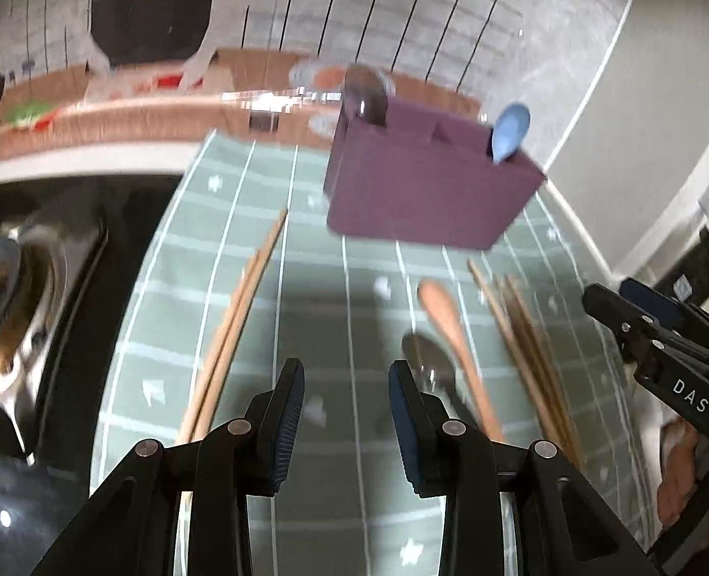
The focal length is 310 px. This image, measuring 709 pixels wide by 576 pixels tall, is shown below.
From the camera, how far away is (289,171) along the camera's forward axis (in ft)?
1.012

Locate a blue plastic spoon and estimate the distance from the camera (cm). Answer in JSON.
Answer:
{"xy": [508, 132], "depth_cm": 25.8}

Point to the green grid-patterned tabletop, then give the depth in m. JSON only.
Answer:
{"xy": [343, 450], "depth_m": 0.165}

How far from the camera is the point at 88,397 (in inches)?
5.10

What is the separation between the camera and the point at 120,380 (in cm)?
14.2

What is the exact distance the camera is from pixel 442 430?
7.7 centimetres

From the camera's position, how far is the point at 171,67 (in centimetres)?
23.7

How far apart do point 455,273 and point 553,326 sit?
0.123 metres

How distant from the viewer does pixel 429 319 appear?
0.237 metres

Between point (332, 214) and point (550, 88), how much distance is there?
33.3 cm

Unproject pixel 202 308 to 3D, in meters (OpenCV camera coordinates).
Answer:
(-0.102, 0.014, 0.193)

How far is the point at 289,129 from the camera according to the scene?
316 mm

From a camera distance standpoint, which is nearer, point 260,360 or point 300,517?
point 300,517

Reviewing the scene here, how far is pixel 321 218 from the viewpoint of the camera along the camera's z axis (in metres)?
0.277

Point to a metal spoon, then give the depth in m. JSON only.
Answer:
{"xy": [368, 94], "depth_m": 0.218}

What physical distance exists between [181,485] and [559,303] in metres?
0.361

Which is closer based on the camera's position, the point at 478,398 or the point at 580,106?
the point at 478,398

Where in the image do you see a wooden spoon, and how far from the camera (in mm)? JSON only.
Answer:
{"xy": [454, 338], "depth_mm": 227}

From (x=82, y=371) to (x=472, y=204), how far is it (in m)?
0.321

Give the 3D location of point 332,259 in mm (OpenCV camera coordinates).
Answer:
(-18, -23, 249)
